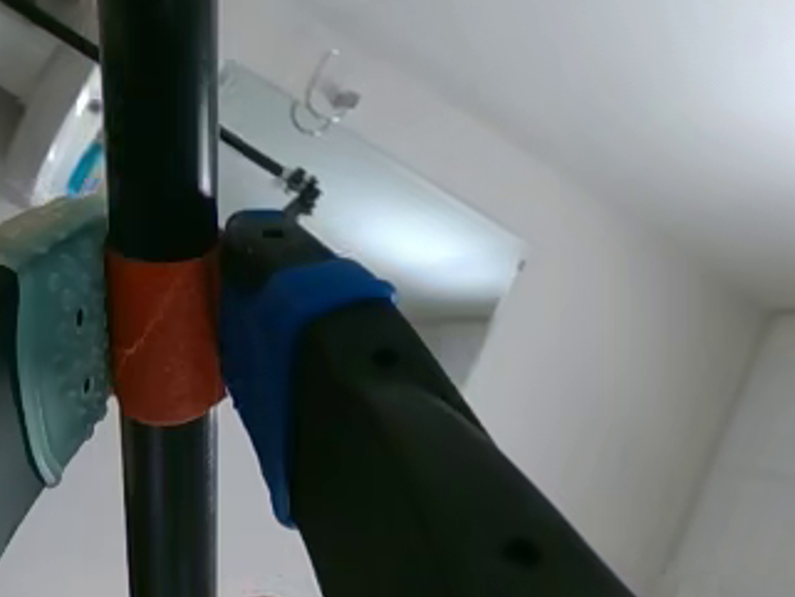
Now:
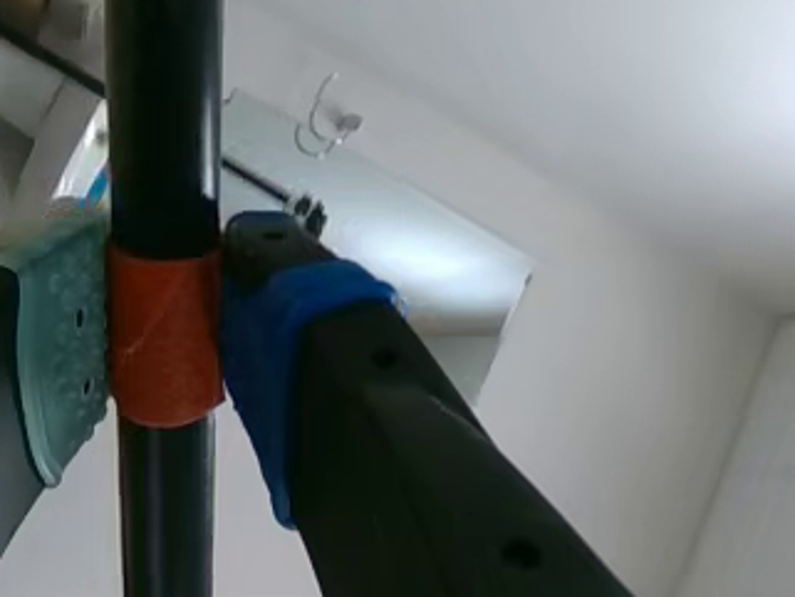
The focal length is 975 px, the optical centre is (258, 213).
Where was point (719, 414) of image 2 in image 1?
[707, 408]
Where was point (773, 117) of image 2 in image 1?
[777, 109]
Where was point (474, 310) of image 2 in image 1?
[465, 297]
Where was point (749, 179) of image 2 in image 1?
[748, 172]
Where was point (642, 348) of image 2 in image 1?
[633, 338]
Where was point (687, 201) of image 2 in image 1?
[684, 192]
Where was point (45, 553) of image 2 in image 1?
[24, 524]
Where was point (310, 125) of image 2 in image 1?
[307, 102]
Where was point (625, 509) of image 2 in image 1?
[609, 499]
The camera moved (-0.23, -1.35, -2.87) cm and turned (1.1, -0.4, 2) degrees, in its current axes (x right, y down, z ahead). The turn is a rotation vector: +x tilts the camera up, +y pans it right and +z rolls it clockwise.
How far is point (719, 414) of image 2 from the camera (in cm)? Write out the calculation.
Match in image 1: (707, 408)
Lens distortion: small
Corrected for the turn = (707, 408) rotated by (-1.1, 0.4, -2) degrees = (724, 412)
Disparity in x = 724 - 719 = 5 px, too small to triangulate
Depth by eye ≈ 253.2 cm
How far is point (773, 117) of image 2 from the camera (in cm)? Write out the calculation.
Match in image 1: (777, 109)
Lens distortion: small
Corrected for the turn = (777, 109) rotated by (-1.1, 0.4, -2) degrees = (781, 109)
Disparity in x = 781 - 773 = 8 px, too small to triangulate
Depth by eye ≈ 184.8 cm
